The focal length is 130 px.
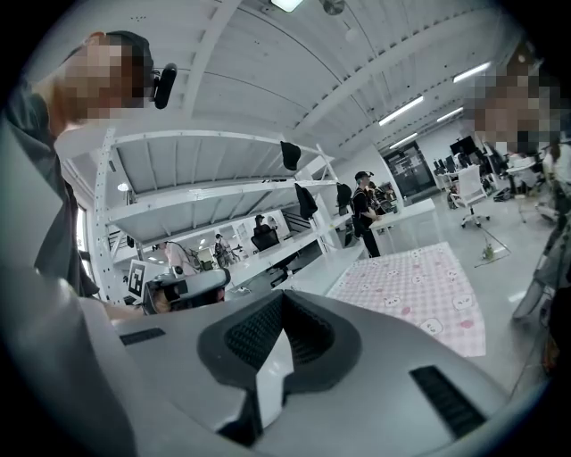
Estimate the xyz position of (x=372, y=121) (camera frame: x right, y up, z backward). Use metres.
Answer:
(2.013, 2.490, -2.396)

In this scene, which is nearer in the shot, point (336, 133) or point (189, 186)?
point (189, 186)

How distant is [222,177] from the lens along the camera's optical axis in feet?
3.77

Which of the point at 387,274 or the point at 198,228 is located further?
the point at 198,228

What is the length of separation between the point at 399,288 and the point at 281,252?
0.61 m

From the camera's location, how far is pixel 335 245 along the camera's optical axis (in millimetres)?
1817

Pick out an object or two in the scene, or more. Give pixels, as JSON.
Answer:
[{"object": "tablecloth", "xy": [420, 289]}]

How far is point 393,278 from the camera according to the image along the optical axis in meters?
0.58

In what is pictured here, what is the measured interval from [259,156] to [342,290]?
1.20 metres

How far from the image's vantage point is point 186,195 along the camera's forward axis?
0.49 metres

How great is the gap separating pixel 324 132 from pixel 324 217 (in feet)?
6.64

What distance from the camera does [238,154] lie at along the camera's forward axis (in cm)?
94.8

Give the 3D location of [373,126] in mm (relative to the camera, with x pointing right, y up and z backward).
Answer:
(2130, 2496, -2546)

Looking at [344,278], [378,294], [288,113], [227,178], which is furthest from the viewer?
[288,113]

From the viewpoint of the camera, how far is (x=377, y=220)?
1.65 m

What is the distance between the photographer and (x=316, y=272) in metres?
1.23

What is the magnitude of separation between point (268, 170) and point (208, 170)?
2.135 ft

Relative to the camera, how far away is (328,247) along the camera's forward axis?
1.84 metres
